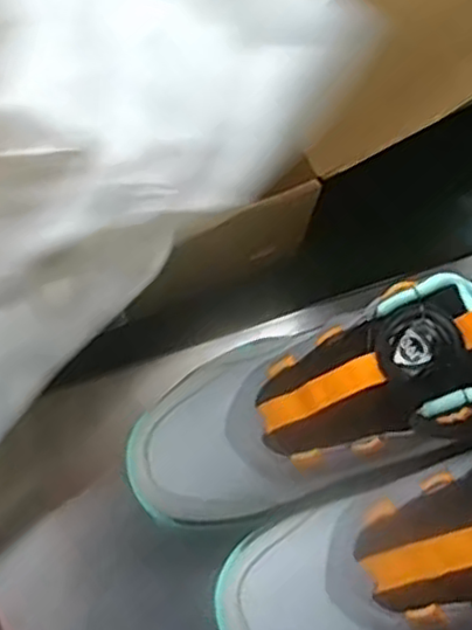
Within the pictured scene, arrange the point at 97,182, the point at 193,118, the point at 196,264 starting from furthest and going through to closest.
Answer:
the point at 196,264 → the point at 193,118 → the point at 97,182

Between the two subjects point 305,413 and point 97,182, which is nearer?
point 97,182

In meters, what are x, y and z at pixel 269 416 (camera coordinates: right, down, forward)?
(0.017, 0.053, 0.411)

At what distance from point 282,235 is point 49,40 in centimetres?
25.0

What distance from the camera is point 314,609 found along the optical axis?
396 millimetres

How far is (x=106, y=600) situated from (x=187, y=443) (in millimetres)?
278

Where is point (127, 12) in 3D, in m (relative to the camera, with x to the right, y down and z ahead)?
(-0.048, -0.134, 0.304)

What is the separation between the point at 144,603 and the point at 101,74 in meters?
0.487

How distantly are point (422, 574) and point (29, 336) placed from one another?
232 mm

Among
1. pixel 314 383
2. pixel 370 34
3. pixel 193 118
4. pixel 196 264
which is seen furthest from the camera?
pixel 196 264

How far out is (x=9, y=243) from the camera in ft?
0.945

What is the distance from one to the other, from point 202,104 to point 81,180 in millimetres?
68

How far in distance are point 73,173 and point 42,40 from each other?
5.9 cm

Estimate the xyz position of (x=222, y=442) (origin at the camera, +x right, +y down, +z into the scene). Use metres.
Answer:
(-0.008, 0.068, 0.419)

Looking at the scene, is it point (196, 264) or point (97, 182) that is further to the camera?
point (196, 264)

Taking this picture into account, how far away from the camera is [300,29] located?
1.086 feet

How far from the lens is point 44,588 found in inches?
24.18

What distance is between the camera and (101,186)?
280 millimetres

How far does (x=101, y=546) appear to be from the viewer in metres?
0.648

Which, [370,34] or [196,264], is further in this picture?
[196,264]

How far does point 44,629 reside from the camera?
60.1cm

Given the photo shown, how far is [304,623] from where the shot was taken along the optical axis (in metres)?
0.395

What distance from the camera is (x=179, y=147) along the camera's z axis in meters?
0.304
